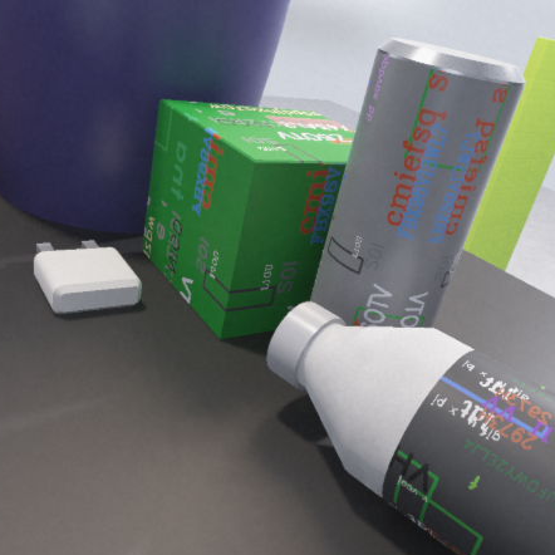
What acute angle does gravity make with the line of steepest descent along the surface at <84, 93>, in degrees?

8

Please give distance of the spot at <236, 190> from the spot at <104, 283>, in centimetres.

7.2

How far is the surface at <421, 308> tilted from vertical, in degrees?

0

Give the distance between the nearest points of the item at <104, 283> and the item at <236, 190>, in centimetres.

2.2

